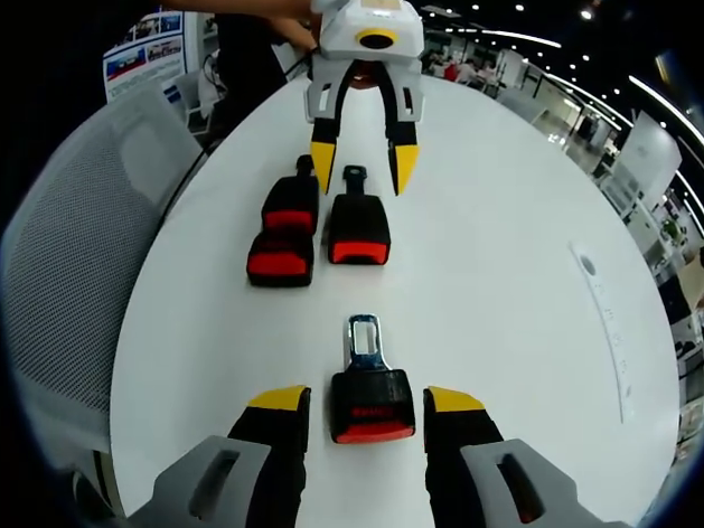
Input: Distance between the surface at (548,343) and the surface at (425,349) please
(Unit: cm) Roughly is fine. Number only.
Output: 14
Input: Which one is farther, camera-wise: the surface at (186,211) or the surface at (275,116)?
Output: surface at (275,116)
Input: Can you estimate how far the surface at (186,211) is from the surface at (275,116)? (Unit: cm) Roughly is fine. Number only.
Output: 31
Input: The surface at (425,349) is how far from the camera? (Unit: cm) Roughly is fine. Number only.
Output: 17
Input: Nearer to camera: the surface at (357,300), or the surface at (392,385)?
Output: surface at (392,385)
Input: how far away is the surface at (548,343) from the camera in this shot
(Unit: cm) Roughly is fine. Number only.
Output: 17
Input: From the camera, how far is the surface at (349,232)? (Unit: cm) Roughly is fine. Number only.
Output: 19
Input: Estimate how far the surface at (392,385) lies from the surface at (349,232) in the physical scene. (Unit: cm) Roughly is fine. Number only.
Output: 12
